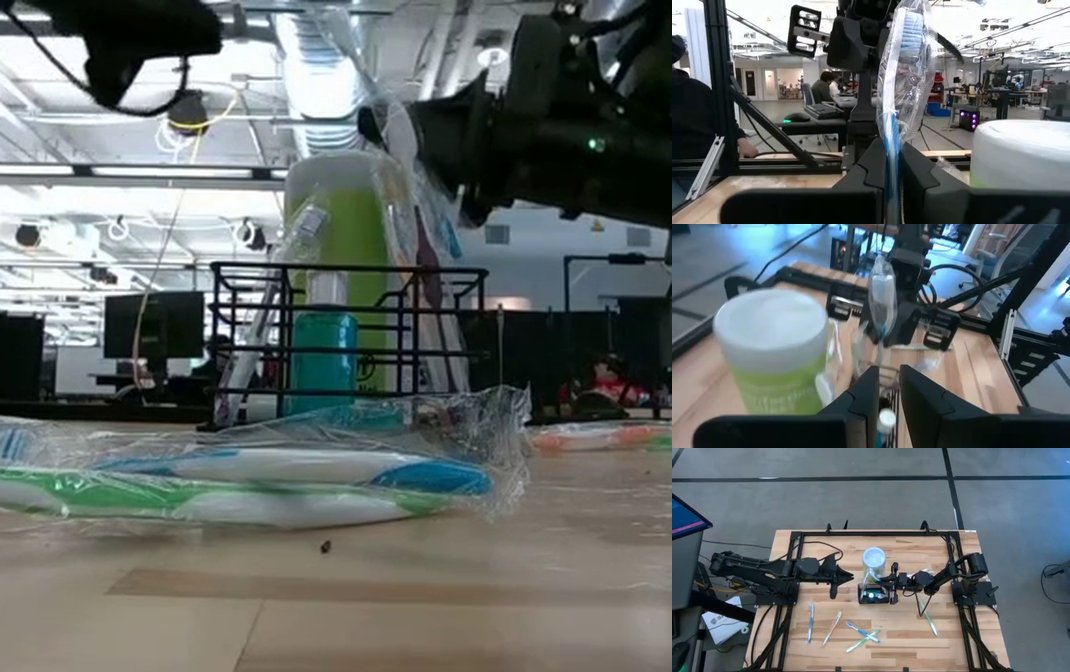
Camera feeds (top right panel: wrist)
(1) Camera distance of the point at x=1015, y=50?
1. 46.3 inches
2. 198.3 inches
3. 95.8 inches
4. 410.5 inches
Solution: 2
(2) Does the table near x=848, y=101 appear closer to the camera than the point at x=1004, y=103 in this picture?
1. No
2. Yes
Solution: 2
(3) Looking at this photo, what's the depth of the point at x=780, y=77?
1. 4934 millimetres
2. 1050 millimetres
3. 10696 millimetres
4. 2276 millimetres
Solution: 1
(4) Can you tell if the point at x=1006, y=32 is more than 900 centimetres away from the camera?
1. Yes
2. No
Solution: 2
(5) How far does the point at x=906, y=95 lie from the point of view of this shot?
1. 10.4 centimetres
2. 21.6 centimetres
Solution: 1
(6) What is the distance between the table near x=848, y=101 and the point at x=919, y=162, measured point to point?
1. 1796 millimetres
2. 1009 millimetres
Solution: 2
